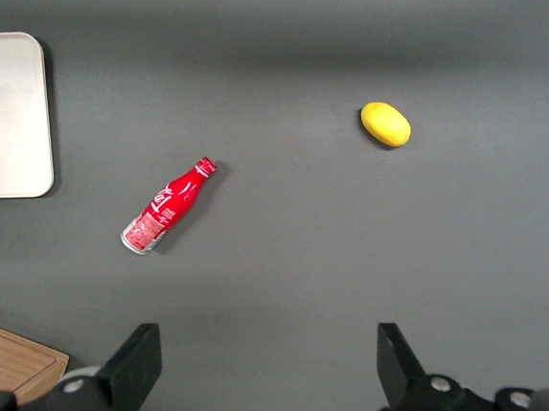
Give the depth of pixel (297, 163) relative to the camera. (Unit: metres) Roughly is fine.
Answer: 0.58
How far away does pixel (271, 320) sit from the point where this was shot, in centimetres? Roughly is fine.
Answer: 62
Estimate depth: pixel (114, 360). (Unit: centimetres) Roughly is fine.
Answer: 12
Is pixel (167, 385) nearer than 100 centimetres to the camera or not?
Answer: yes
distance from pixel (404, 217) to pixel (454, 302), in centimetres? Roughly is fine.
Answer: 16
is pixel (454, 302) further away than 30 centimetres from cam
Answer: yes
